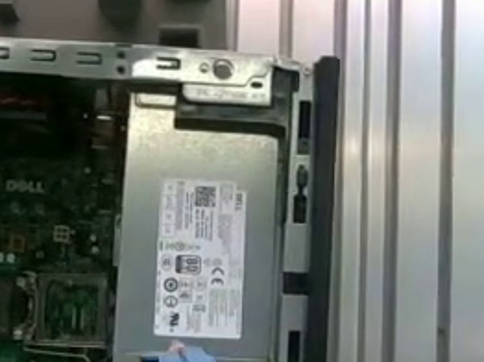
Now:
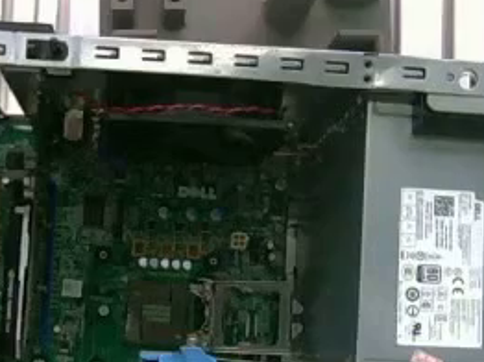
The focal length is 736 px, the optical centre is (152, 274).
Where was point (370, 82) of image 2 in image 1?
[123, 73]
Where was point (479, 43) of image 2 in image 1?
[321, 35]
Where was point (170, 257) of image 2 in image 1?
out of view
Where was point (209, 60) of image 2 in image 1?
out of view
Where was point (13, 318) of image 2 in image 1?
out of view
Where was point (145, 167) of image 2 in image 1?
out of view
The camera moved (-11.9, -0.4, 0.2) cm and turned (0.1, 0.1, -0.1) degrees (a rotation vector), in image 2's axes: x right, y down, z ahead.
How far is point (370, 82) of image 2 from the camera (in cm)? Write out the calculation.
In image 1: (123, 73)
Lens distortion: small
Corrected for the turn = (123, 73) rotated by (-0.1, -0.1, 0.1) degrees = (122, 74)
Shift in x = 122 - 370 = -248 px
Pixels from centre = 122 - 152 = -30 px
Depth = (focal length * move right - pixels from centre * move ahead) / shift = (736 * (-11.9) - (-30) * 0.2) / (-248) = (-8758.4 - (-6)) / (-248) = -8752.4 / (-248) = 35.3 cm
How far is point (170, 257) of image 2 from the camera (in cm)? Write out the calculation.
In image 1: out of view, so can't triangulate
Depth by eye ≈ 49.7 cm
